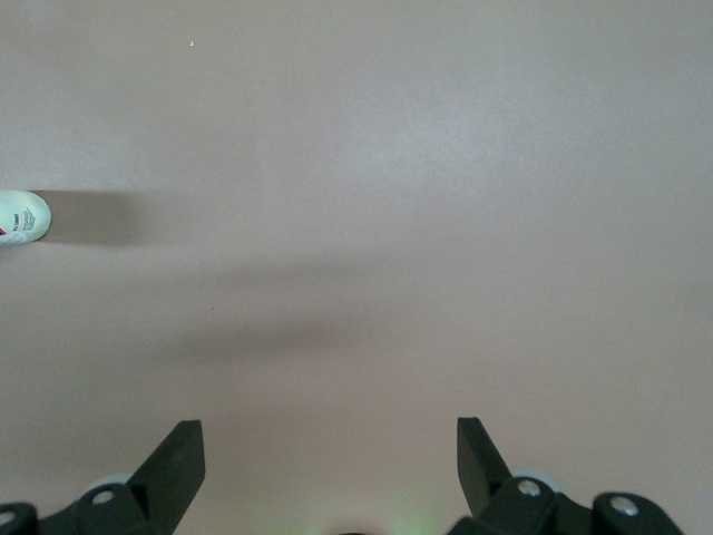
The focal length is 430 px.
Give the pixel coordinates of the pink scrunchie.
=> Can't see any pink scrunchie.
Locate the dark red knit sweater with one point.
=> Not visible.
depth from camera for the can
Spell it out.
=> Fifty-five centimetres.
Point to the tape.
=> Not in this picture.
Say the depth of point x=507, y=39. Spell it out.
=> Fifty-six centimetres.
